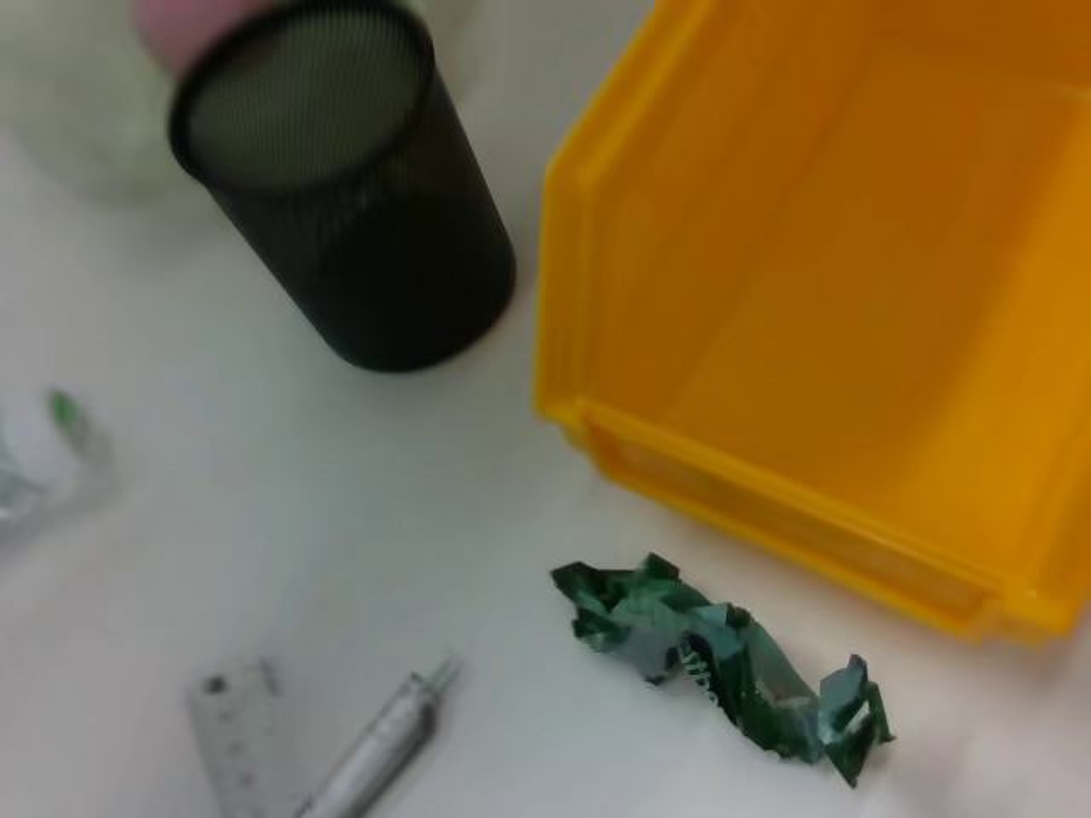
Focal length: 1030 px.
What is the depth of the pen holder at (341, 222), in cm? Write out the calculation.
True span ≈ 7.9 cm
Edge pixels: (261, 260), (453, 102)
Apparent span = √((453 - 261)² + (260 - 102)²) = 249 px
Depth = focal length × true span / apparent span = 1030 × 7.9 / 249 = 32.7 cm
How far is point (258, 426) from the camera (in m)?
0.378
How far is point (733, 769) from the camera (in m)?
0.284
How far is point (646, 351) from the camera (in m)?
0.320
